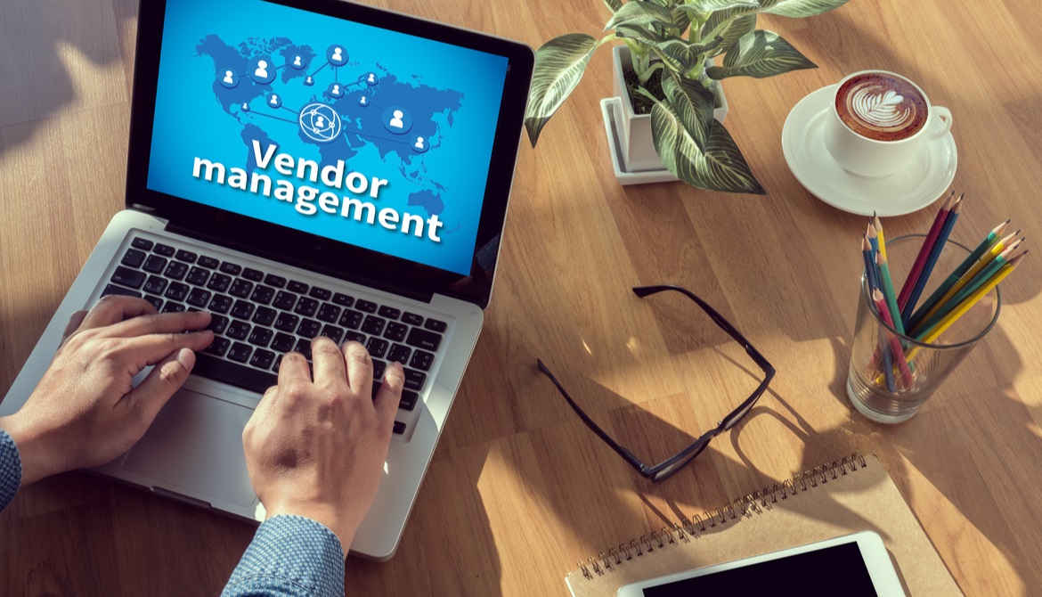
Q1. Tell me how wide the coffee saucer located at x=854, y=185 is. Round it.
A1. ~6 inches

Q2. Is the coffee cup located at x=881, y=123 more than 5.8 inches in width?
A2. no

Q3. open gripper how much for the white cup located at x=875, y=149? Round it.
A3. ~3 inches

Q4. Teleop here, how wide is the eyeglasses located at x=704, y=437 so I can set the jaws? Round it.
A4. ~5 inches

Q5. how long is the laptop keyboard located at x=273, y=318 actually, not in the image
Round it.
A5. ~10 inches

